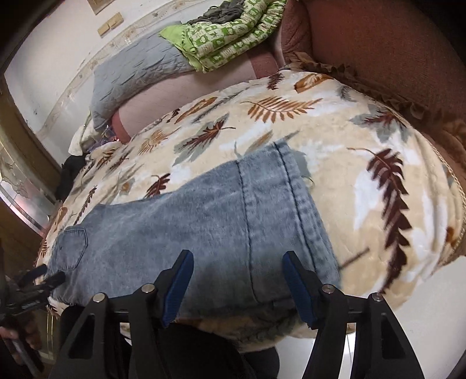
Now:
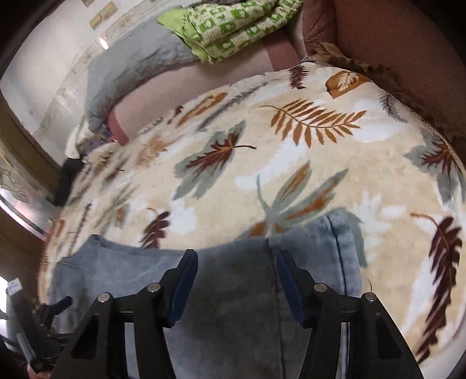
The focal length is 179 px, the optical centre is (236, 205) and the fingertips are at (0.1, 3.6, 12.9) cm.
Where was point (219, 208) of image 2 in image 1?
[206, 163]
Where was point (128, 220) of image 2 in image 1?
[133, 187]
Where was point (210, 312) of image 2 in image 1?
[196, 213]
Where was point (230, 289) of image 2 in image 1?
[211, 193]
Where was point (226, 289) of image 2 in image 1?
[209, 194]
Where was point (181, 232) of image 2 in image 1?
[178, 182]
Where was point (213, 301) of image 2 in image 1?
[199, 205]
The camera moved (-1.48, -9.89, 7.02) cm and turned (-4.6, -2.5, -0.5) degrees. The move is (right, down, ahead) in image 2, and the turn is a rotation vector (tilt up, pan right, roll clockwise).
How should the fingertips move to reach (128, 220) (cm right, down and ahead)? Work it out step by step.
Same point in image 1: (133, 187)
Lens distortion: too large to triangulate
Depth by eye ≈ 29.1 cm
Right of the camera ≈ -20.1 cm
Down from the camera ≈ 2.8 cm
Offset = (right, down, depth) - fingertips = (-20.1, 2.8, 29.1) - (0.1, 3.6, 12.9) = (-20.2, -0.8, 16.2) cm
Would closing now pinch that exact spot? no
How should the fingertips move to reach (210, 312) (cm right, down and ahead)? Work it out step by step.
Same point in image 1: (196, 213)
Lens distortion: too large to triangulate
Depth by eye ≈ 13.5 cm
Right of the camera ≈ -2.3 cm
Down from the camera ≈ 9.3 cm
Offset = (right, down, depth) - fingertips = (-2.3, 9.3, 13.5) - (0.1, 3.6, 12.9) = (-2.4, 5.7, 0.6) cm
Would closing now pinch that exact spot? no
